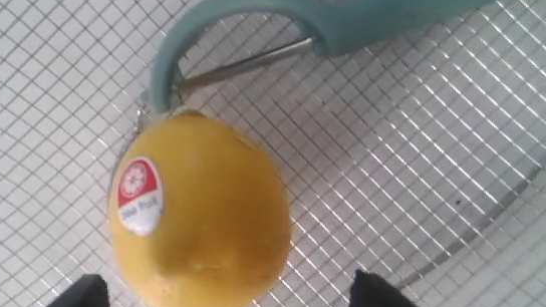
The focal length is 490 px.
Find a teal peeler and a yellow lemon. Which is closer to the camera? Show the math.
Teal peeler: at (375, 9), depth ≈ 16.8 cm
Yellow lemon: at (200, 217), depth ≈ 13.2 cm
Compare the depths: 13.2 < 16.8
Answer: yellow lemon
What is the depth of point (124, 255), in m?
0.147
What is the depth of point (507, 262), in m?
0.189
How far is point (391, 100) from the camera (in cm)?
18.7
